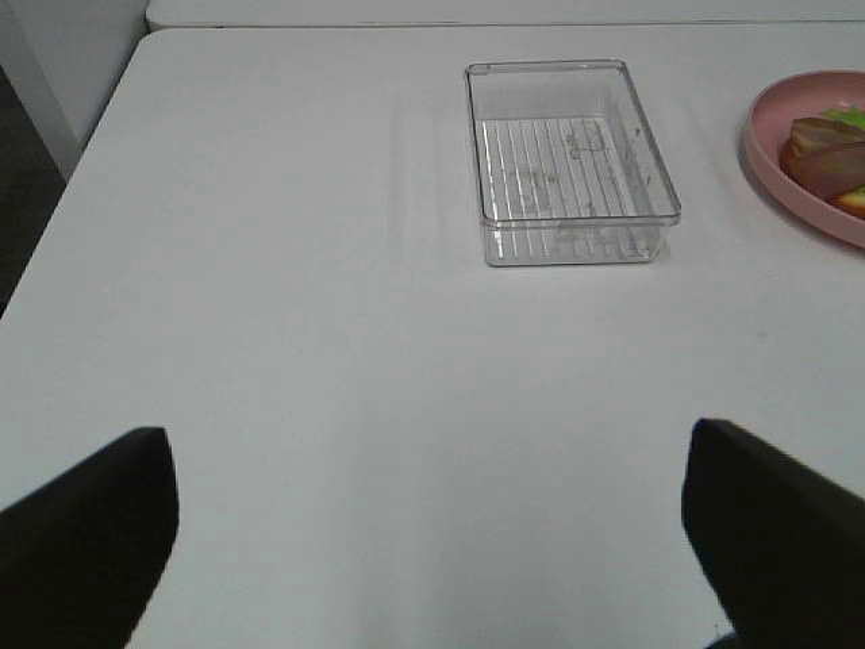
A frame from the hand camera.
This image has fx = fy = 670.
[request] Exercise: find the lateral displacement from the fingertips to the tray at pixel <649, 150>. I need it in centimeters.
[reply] 16.6 cm to the right
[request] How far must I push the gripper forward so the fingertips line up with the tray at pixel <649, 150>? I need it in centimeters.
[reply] roughly 39.1 cm
